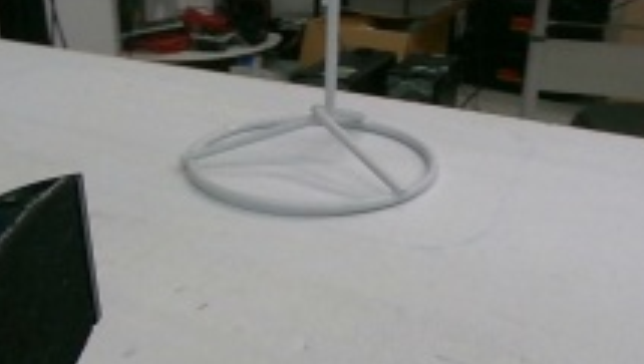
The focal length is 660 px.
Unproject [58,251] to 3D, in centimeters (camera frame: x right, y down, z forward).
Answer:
(-3.4, 0.9, 8.4)

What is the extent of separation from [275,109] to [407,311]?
249 mm

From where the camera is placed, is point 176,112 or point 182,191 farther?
point 176,112

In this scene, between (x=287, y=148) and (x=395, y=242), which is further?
(x=287, y=148)

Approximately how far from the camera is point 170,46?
314.2cm

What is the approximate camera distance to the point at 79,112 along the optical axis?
0.442m

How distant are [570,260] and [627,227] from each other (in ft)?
0.155

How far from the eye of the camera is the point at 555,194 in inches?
13.16

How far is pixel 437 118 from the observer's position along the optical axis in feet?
1.462

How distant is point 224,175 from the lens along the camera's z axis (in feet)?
1.136

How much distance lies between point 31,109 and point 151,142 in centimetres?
11.9

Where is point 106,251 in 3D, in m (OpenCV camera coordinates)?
(-0.090, 0.029, 0.273)

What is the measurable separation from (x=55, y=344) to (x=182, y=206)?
0.235m

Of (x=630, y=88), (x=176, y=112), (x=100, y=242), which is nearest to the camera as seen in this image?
(x=100, y=242)

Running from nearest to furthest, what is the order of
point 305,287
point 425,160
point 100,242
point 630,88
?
point 305,287
point 100,242
point 425,160
point 630,88

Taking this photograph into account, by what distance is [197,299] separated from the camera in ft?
0.794

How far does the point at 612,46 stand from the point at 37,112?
1.704 metres

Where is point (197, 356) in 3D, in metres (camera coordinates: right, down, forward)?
(-0.040, 0.057, 0.212)

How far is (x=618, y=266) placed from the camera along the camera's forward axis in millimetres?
269

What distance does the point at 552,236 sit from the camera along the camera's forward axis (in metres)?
0.291

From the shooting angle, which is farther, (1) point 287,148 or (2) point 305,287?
(1) point 287,148

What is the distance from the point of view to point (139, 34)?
123.08 inches

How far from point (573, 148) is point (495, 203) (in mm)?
103
